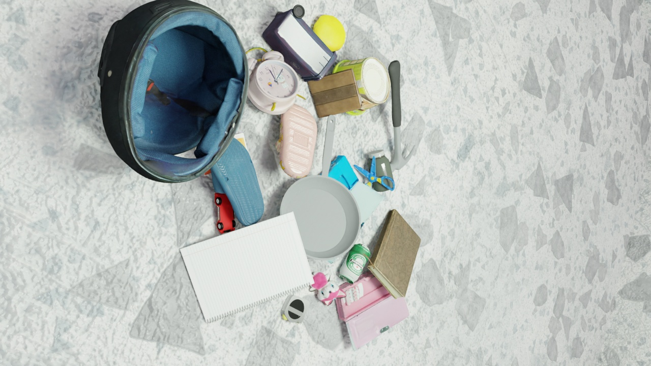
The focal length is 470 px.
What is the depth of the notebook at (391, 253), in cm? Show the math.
Edge pixels: (392, 209), (395, 298)
Real size across the view ≈ 24.6 cm
Apparent size = √((395 - 392)² + (298 - 209)²) = 89 px
Distance = focal length · real size / apparent size = 470 · 24.6 / 89 = 129.9 cm
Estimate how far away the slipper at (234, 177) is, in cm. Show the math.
Edge pixels: (230, 142), (257, 222)
Real size across the view ≈ 17.8 cm
Apparent size = √((257 - 230)² + (222 - 142)²) = 84 px
Distance = focal length · real size / apparent size = 470 · 17.8 / 84 = 99.6 cm
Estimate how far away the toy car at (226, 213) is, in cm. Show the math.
Edge pixels: (223, 193), (226, 232)
Real size across the view ≈ 8.5 cm
Apparent size = √((226 - 223)² + (232 - 193)²) = 39 px
Distance = focal length · real size / apparent size = 470 · 8.5 / 39 = 102.4 cm
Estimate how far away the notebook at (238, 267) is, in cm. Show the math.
Edge pixels: (192, 287), (304, 249)
Real size across the view ≈ 25.4 cm
Apparent size = √((304 - 192)² + (287 - 249)²) = 118 px
Distance = focal length · real size / apparent size = 470 · 25.4 / 118 = 101.2 cm
